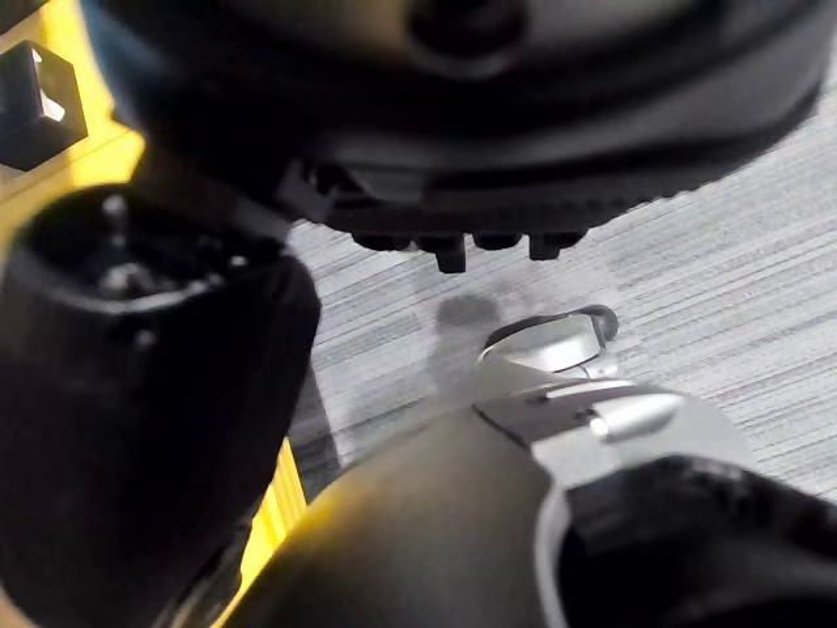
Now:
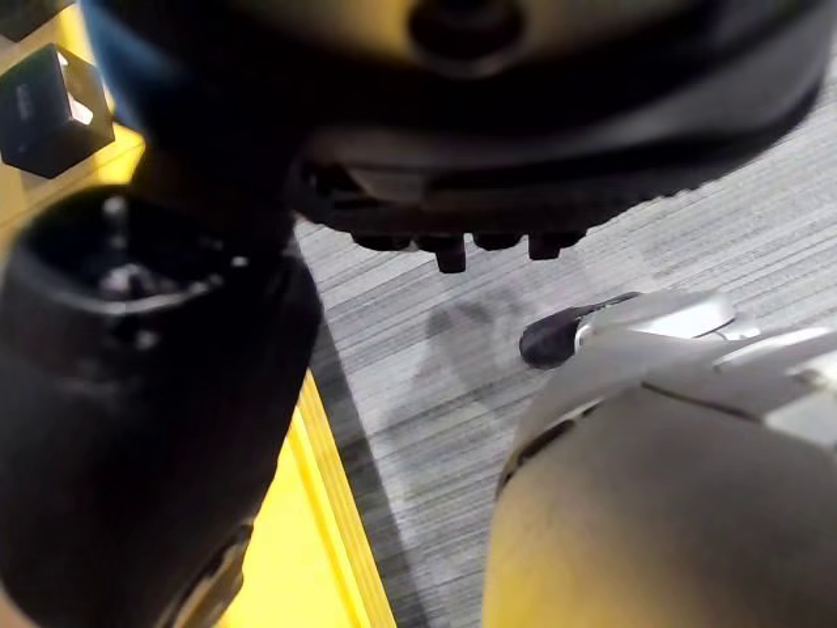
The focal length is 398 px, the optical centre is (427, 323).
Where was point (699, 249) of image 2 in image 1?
[663, 262]
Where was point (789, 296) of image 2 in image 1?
[750, 313]
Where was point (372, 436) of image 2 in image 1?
[337, 432]
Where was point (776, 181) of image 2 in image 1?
[744, 197]
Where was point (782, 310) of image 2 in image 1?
[743, 327]
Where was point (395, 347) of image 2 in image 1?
[364, 346]
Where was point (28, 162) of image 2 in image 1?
[3, 156]
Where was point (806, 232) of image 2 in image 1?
[771, 249]
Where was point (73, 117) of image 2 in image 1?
[45, 113]
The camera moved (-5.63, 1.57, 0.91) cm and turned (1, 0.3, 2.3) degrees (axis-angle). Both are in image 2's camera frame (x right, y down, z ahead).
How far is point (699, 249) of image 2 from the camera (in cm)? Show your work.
Same point in image 1: (663, 262)
Lens distortion: small
With the camera's turn undone = (663, 262) rotated by (-1, -0.3, -2.3) degrees = (657, 260)
Disparity in x = 657 - 699 = -42 px
Pixels from centre = 657 - 427 = 230 px
Depth = (focal length × move right - pixels from centre × move ahead) / disparity = (398 × (-5.63) - 230 × 0.91) / (-42) = (-2240.74 - 209.3) / (-42) = -2450.04 / (-42) = 58.3 cm
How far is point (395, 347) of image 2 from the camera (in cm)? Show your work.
Same point in image 1: (364, 346)
Lens distortion: small
With the camera's turn undone = (364, 346) rotated by (-1, -0.3, -2.3) degrees = (363, 356)
Disparity in x = 363 - 395 = -32 px
Pixels from centre = 363 - 427 = -64 px
Depth = (focal length × move right - pixels from centre × move ahead) / disparity = (398 × (-5.63) - (-64) × 0.91) / (-32) = (-2240.74 - (-58.24)) / (-32) = -2182.5 / (-32) = 68.2 cm
